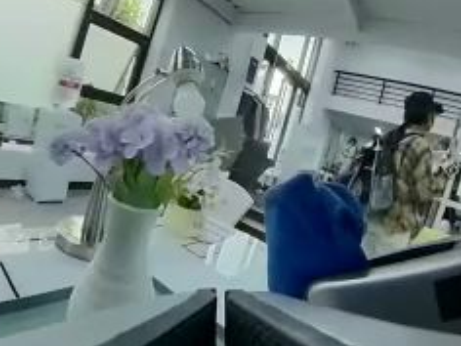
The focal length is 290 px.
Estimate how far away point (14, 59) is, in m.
2.50
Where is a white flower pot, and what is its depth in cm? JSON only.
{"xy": [116, 276], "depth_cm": 28.5}
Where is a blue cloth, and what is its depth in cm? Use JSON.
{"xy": [317, 225], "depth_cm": 14.6}
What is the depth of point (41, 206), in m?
2.40
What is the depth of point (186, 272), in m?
0.59
